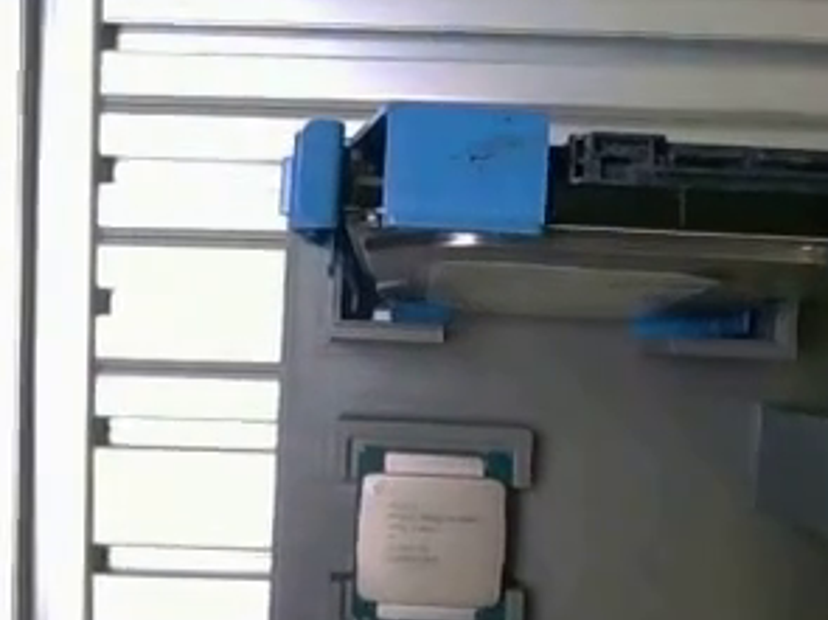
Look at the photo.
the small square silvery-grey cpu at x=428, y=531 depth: 31.8 cm
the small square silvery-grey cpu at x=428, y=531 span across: 4.2 cm
